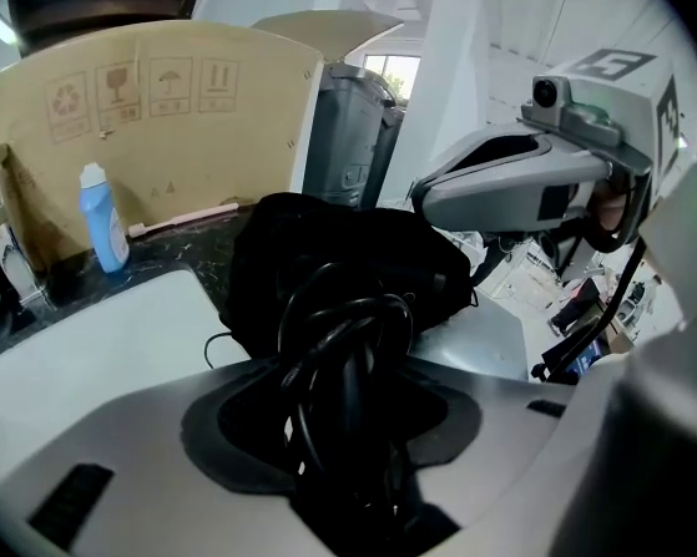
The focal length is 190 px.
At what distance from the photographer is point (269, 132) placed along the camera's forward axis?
23.8 centimetres

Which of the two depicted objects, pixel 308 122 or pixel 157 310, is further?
pixel 308 122

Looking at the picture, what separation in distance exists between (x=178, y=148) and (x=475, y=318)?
0.443 meters

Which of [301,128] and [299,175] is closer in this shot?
[301,128]

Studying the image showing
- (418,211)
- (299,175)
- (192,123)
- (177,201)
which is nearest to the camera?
(418,211)

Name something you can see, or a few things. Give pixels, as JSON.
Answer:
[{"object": "black hair dryer", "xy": [348, 365]}, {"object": "bag", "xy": [312, 246]}, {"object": "blue bottle", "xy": [101, 216]}]

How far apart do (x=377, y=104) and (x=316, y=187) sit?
55.2 centimetres

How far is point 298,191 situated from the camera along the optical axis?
0.646m

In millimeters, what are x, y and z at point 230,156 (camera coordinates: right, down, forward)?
(-176, -183, 218)

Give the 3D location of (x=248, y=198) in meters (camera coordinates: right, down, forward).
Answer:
(-0.182, -0.146, 0.300)

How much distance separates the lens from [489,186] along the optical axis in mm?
68

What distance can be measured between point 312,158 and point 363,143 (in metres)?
0.299

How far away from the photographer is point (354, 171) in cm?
89.3

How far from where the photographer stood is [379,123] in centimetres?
87.7

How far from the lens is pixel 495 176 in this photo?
0.068 metres

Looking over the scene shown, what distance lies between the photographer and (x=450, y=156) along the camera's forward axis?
3.78 inches

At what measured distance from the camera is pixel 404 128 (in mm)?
942

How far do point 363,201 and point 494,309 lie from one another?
110.0cm
